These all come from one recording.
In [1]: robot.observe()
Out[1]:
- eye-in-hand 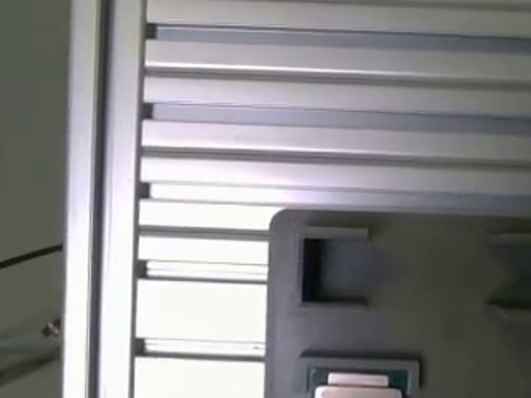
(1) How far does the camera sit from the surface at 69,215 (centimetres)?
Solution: Roughly 33.3 centimetres from the viewpoint.
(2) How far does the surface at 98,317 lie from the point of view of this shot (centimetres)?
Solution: Estimated at 33.0 centimetres.
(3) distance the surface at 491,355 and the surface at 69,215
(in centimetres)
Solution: 22.3 centimetres
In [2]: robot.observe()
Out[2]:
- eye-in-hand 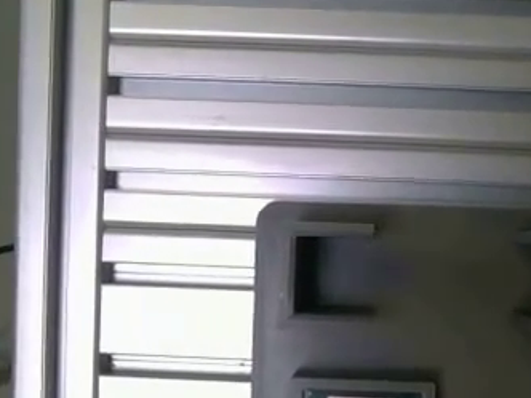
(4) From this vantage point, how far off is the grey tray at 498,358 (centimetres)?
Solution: It's about 24.8 centimetres away.
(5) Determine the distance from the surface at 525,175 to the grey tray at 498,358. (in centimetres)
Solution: It's about 7.9 centimetres.
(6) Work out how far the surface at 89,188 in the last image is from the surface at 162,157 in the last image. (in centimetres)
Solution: It comes to 3.4 centimetres.
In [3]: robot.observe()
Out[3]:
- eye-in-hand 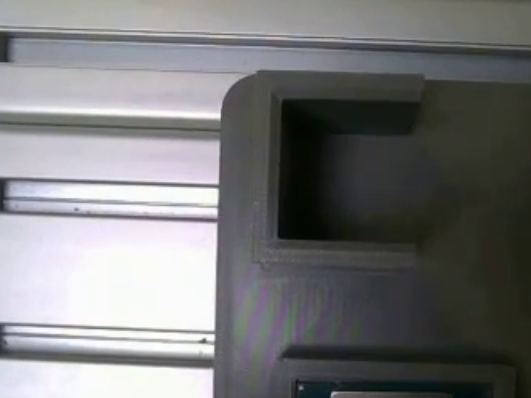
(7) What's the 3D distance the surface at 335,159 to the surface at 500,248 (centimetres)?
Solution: Around 4.8 centimetres, point to point.
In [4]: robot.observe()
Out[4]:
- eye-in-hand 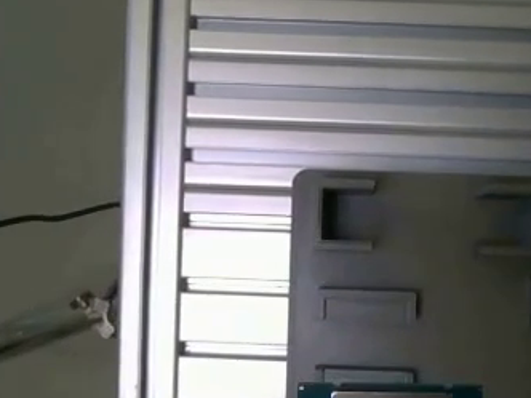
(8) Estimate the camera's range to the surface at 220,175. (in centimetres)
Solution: 39.6 centimetres from the camera.
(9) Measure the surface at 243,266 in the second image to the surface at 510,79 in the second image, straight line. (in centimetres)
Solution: I'd say 13.8 centimetres.
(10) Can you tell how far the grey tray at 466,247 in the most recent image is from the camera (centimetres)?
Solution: Close to 36.6 centimetres.
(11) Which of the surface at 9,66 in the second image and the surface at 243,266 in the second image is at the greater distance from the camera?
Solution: I think the surface at 9,66 in the second image.
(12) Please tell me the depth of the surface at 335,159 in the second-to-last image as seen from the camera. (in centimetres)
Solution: I'd say 16.3 centimetres.
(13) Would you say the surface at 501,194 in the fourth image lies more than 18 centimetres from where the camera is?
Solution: Yes
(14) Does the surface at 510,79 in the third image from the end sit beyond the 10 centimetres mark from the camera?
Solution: Yes
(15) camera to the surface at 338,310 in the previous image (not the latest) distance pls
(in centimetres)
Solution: 16.0 centimetres, roughly.
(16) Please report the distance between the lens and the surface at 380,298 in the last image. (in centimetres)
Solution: Somewhere near 36.1 centimetres.
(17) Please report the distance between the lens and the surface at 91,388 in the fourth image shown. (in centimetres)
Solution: It's 126.3 centimetres away.
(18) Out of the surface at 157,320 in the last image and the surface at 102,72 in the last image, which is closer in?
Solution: The closer one is the surface at 157,320 in the last image.
